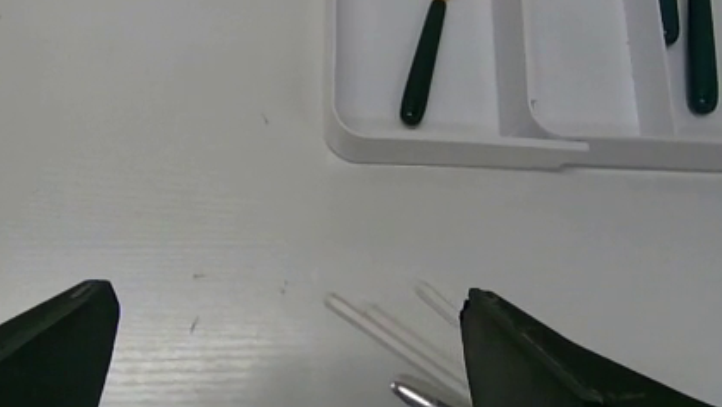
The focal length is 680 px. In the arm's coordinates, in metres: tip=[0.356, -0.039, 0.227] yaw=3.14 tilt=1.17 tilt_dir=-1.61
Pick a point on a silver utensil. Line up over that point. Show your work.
Silver utensil: at (421, 395)
Where the gripper would land: (269, 370)
Offset right in the image ≈ 0.080 m
Offset up in the image ≈ -0.012 m
Image right, in the arm's axes = (cos(yaw), sin(yaw)) = (cos(3.14), sin(3.14)) = (-1.000, 0.002)
Image up, in the arm's axes = (-sin(yaw), cos(yaw)) = (-0.002, -1.000)
Move = offset right · image right + offset up · image up = 0.080 · (-1.000, 0.002) + (-0.012) · (-0.002, -1.000) = (-0.080, 0.012) m
Target = tip + move = (0.356, -0.039) + (-0.080, 0.012) = (0.276, -0.027) m
Distance to move = √((-0.080)² + 0.012²) = 0.081 m
Already lined up (within 0.02 m)? 0.081 ≥ 0.02, so no
